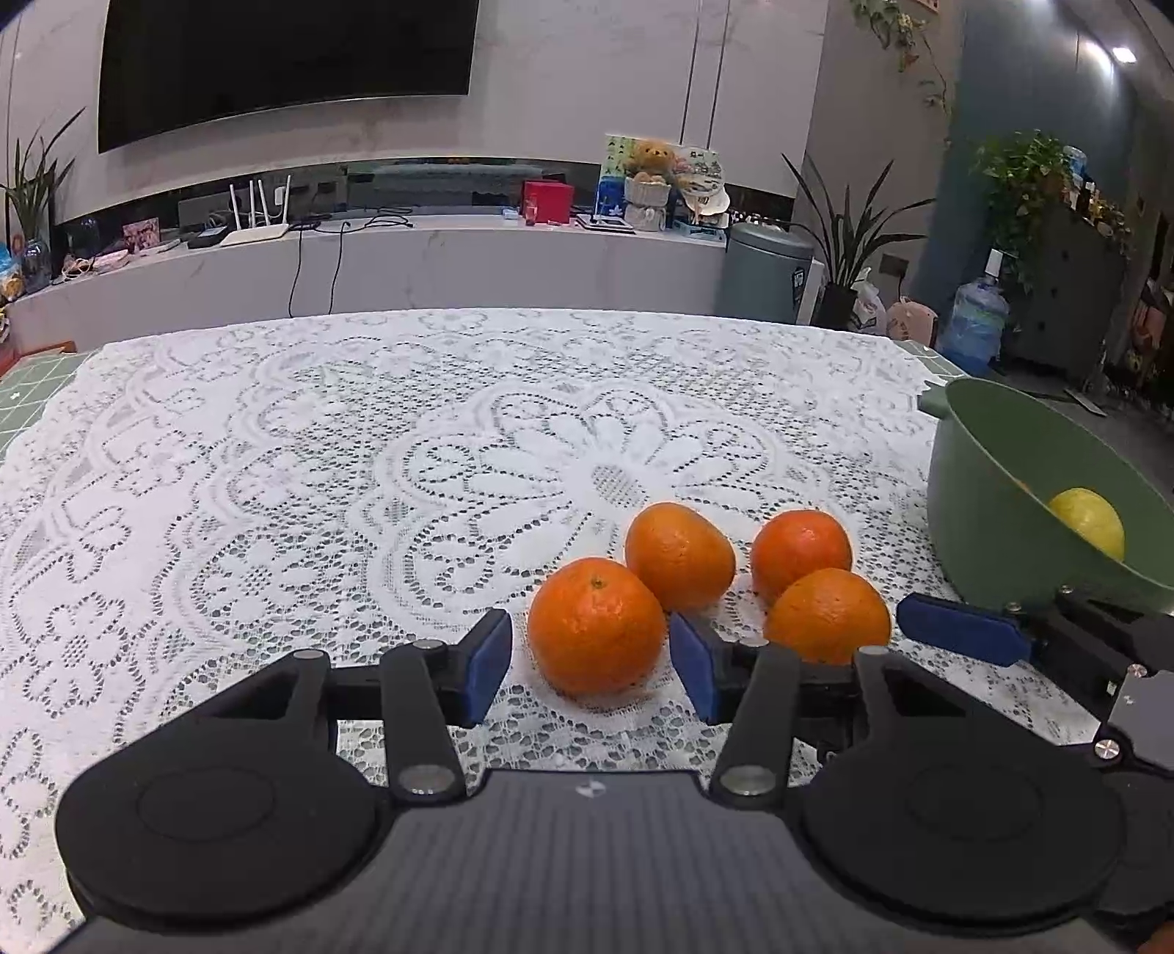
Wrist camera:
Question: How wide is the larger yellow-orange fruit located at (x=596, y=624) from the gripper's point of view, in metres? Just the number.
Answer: 0.044

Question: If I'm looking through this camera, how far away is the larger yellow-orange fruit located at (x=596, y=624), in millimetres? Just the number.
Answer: 167

